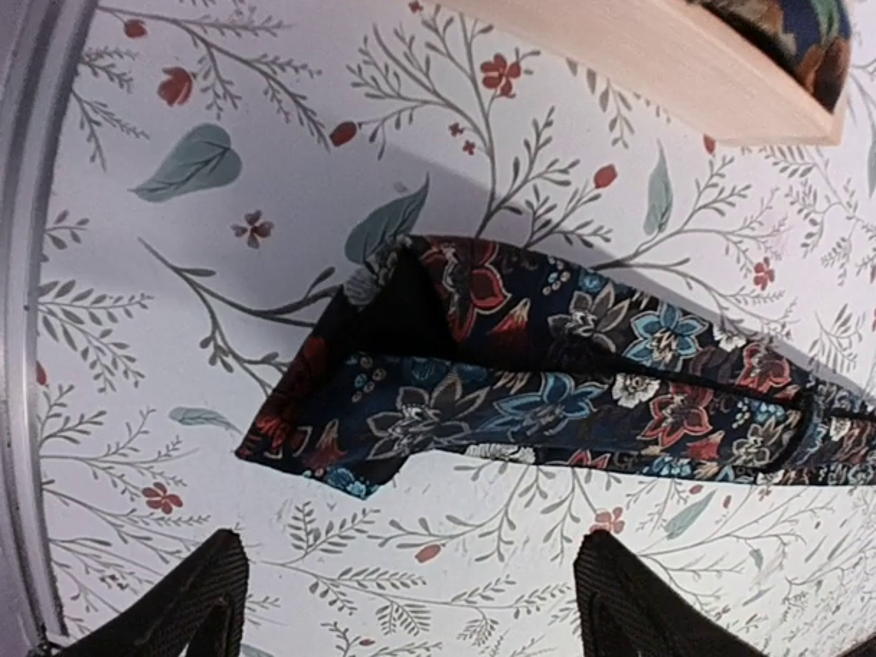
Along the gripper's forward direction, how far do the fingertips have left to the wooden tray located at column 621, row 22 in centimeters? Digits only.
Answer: 5.9
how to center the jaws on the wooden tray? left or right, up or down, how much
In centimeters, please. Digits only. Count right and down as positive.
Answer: [5.2, -10.9]
